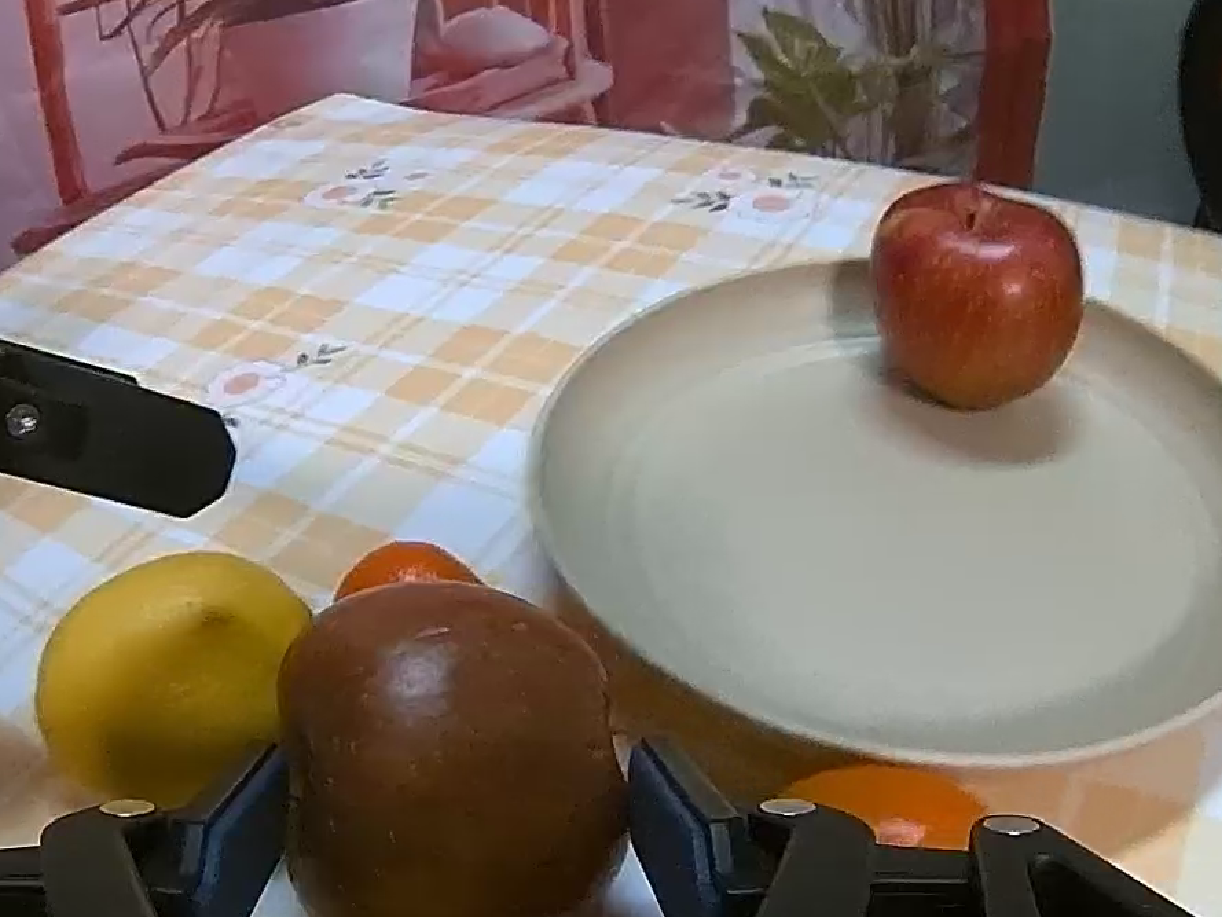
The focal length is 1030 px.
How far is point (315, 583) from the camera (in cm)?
27.1
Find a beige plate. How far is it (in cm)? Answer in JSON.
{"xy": [906, 579], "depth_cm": 22.8}
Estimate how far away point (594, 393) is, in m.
0.279
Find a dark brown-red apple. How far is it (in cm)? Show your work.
Position in the image: (452, 771)
Edges: (290, 774), (615, 758)
Size in the image = √((615 − 290)² + (774 − 758)²) = 325 px
Actual size ≈ 4.3 cm
Distance = focal length × actual size ÷ size in the image = 1030 × 4.3 ÷ 325 = 13.6 cm
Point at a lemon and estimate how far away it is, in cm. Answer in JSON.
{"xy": [171, 668], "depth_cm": 18.4}
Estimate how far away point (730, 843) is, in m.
0.100
